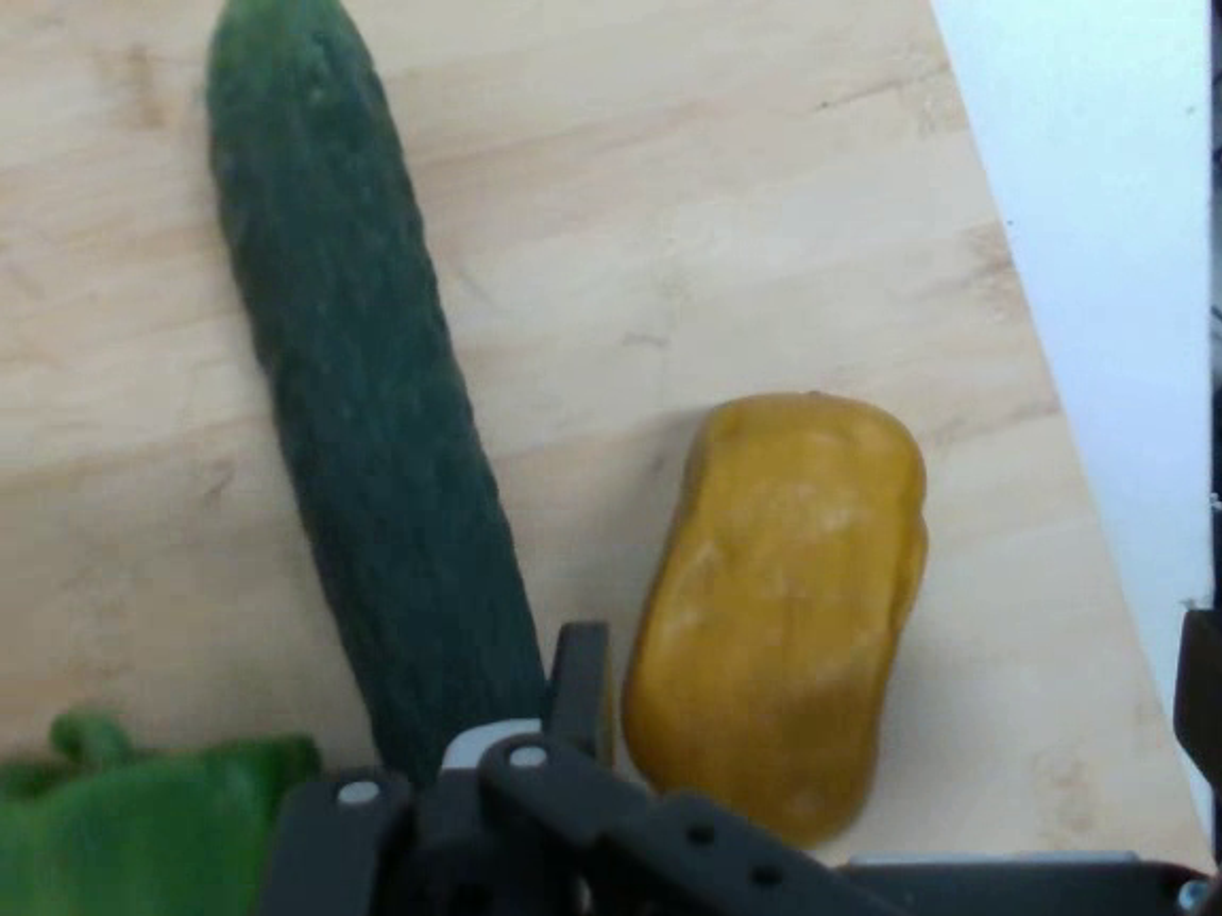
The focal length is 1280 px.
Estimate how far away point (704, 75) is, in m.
0.313
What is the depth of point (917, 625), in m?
0.291
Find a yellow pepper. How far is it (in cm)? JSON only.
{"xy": [783, 617], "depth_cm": 24.1}
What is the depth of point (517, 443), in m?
0.295
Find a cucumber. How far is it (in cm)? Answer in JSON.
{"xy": [364, 402], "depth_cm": 25.5}
